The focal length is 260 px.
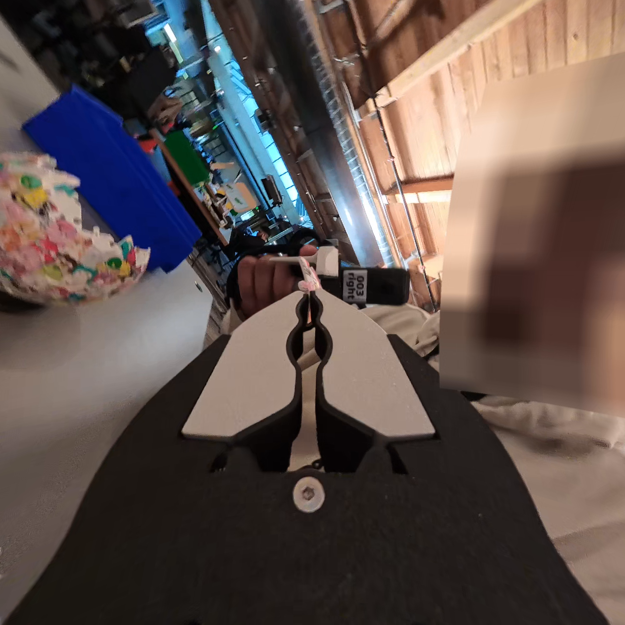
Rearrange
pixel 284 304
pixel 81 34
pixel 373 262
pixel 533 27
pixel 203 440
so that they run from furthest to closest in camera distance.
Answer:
pixel 373 262
pixel 81 34
pixel 533 27
pixel 284 304
pixel 203 440

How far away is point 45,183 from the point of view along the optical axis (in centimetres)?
18.9

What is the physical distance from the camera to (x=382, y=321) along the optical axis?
1.507ft

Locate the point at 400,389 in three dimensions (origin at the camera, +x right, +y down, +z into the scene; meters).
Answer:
(0.025, 0.022, 0.075)

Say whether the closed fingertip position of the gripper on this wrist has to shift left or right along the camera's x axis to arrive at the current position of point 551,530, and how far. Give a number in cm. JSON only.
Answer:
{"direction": "right", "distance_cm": 21.9}

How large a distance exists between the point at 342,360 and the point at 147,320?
0.434m

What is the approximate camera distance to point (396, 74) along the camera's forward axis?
3.194m

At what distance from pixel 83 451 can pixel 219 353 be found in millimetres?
233

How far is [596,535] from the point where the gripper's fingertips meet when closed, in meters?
0.332

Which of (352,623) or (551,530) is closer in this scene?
(352,623)

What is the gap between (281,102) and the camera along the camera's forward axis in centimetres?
484.5

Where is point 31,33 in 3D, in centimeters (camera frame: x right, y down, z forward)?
(-233.9, -232.6, 218.5)

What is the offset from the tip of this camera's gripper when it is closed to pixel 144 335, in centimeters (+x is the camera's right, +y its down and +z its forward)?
(-24.9, 4.4, 24.8)

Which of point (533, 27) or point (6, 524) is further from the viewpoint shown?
point (533, 27)

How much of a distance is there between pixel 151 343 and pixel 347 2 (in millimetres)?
4204

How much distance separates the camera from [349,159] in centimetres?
373.3

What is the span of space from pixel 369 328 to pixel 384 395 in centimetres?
3.1

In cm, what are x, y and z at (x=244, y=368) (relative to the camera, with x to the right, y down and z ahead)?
(-2.1, 1.7, 8.1)

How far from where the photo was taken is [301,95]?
373.9cm

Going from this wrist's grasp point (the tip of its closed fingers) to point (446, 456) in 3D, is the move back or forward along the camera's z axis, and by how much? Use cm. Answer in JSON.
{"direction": "back", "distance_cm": 8.4}

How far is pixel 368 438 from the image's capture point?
0.064 meters

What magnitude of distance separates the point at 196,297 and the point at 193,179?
1.325 meters

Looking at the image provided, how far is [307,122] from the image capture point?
12.856 ft

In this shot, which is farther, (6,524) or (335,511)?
(6,524)

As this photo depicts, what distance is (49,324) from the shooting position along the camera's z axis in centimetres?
25.5

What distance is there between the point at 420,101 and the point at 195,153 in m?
2.889

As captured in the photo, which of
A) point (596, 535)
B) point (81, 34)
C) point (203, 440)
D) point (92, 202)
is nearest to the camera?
point (203, 440)
